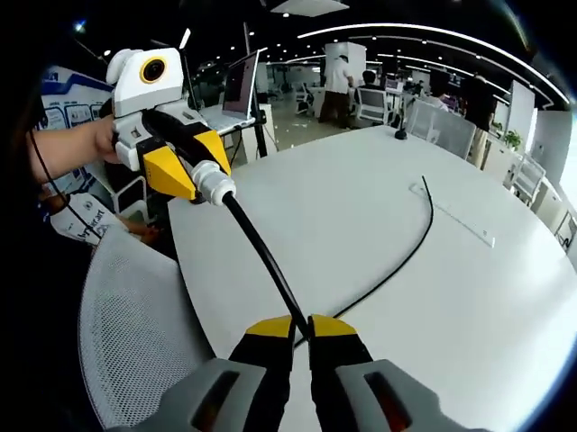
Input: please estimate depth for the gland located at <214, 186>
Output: 105 millimetres
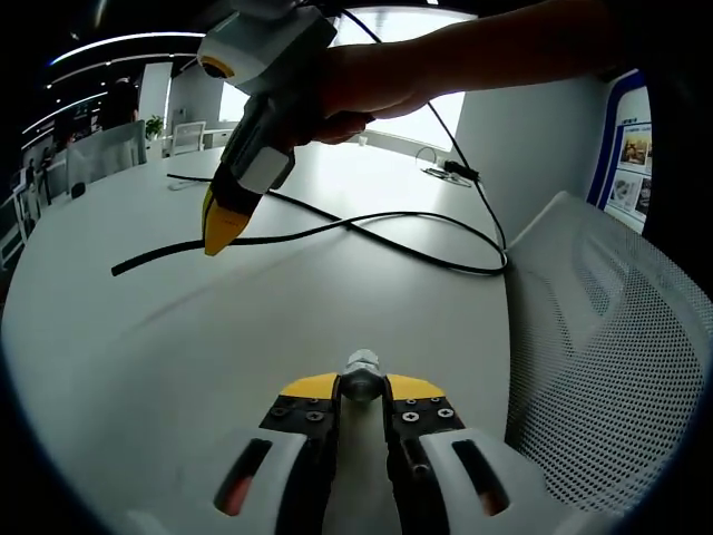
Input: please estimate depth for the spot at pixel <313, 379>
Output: 100 millimetres
